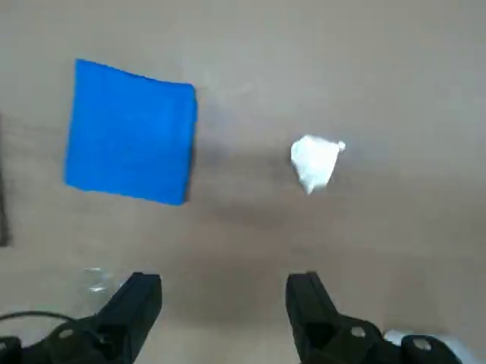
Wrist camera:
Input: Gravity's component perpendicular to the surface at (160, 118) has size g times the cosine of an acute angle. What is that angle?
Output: 4 degrees.
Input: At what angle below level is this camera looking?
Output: 78 degrees.
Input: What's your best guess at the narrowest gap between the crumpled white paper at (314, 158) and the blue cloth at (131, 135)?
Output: 14.9 centimetres.
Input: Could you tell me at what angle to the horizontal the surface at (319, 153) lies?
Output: 16 degrees.
